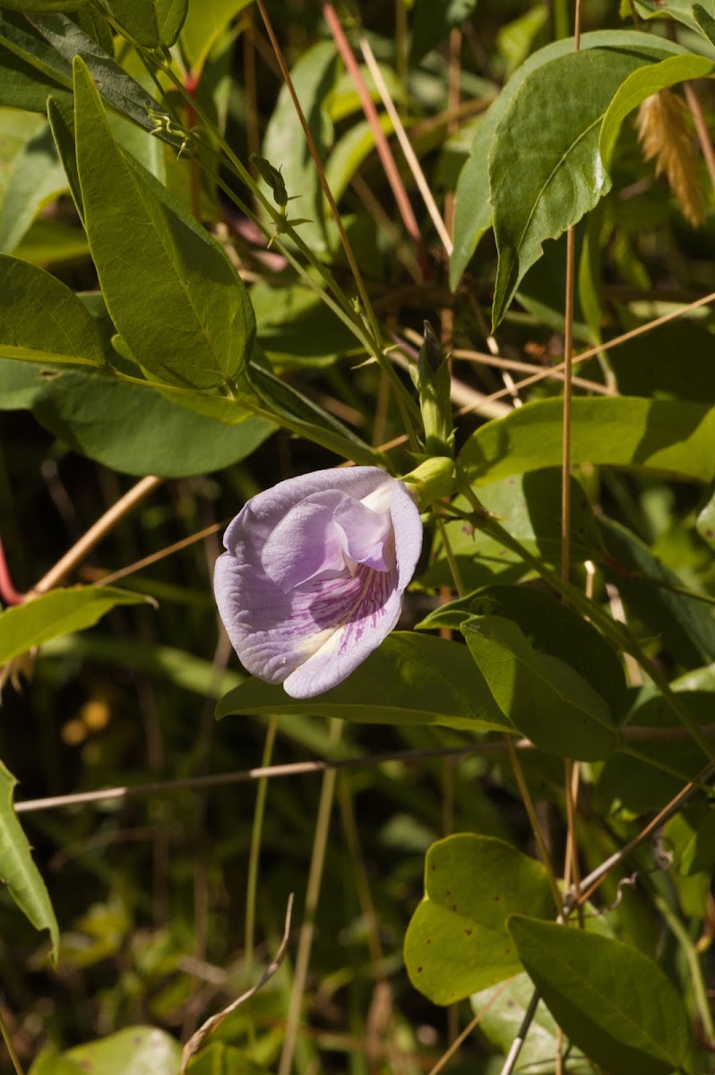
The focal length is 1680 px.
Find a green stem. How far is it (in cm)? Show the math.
Location: (310, 254)
Opposite edges: (167, 64), (413, 435)
Size in the image = sqrt((413 - 167)^2 + (435 - 64)^2) = 445 px
Physical size: about 8.0 cm
Depth = focal length * physical size / size in the image = 1680 * 8.0 / 445 = 30.2 cm
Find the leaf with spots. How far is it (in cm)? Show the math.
Location: (471, 915)
Opposite edges: (430, 999), (505, 844)
Size in the image = sqrt((505 - 430)^2 + (999 - 844)^2) = 172 px
Physical size: about 3.5 cm
Depth = focal length * physical size / size in the image = 1680 * 3.5 / 172 = 34.2 cm
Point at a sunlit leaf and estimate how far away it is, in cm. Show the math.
Location: (391, 689)
Opposite edges: (220, 700), (485, 684)
Size in the image = sqrt((485 - 220)^2 + (700 - 684)^2) = 265 px
Physical size: about 4.9 cm
Depth = focal length * physical size / size in the image = 1680 * 4.9 / 265 = 31.1 cm
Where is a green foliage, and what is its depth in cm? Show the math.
Location: (165, 270)
Opposite edges: (77, 60), (219, 382)
Size in the image = sqrt((219 - 77)^2 + (382 - 60)^2) = 352 px
Physical size: about 6.2 cm
Depth = focal length * physical size / size in the image = 1680 * 6.2 / 352 = 29.6 cm
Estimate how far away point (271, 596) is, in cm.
29.2
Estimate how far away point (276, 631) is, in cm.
29.0
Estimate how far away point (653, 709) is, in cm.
36.1
